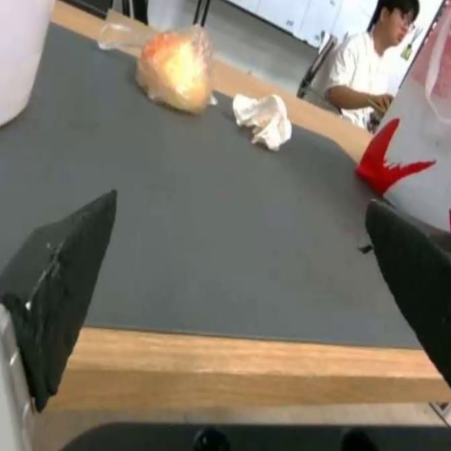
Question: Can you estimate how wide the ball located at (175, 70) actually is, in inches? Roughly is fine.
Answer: 3 in

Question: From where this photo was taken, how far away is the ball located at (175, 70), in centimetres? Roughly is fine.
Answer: 37 cm

